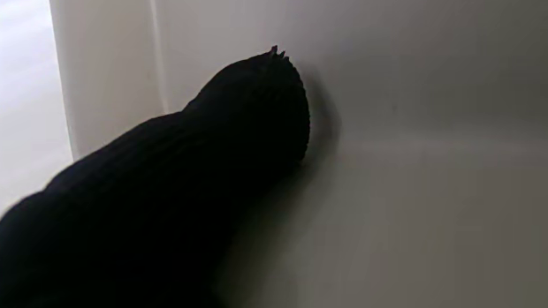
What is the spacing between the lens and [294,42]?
0.119 m

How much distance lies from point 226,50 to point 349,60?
0.148 feet

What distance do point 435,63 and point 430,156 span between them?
1.8 centimetres

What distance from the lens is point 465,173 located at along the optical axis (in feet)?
0.295

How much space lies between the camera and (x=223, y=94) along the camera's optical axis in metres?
0.096

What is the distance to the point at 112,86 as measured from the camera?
0.572 feet

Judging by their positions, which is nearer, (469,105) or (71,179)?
(71,179)

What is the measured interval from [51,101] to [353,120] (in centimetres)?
25.3

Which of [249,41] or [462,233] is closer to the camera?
[462,233]

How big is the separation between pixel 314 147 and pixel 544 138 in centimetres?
4.7

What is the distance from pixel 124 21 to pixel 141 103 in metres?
0.030

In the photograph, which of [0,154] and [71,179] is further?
[0,154]

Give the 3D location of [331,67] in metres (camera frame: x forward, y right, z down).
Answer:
(0.112, 0.013, -0.020)

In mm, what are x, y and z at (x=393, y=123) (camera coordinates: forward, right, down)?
(103, 25, -7)

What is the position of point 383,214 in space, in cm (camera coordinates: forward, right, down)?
(9.1, 2.1, 1.1)

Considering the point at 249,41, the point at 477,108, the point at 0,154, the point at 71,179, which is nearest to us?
the point at 71,179

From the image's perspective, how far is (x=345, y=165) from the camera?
0.103 metres

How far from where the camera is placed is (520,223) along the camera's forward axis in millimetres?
80

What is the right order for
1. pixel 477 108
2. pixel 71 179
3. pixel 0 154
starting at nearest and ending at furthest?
pixel 71 179 → pixel 477 108 → pixel 0 154

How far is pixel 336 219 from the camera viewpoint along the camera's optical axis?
93mm

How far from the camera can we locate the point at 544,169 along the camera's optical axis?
0.083 m

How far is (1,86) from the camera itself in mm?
306

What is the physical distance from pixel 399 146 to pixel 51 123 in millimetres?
264
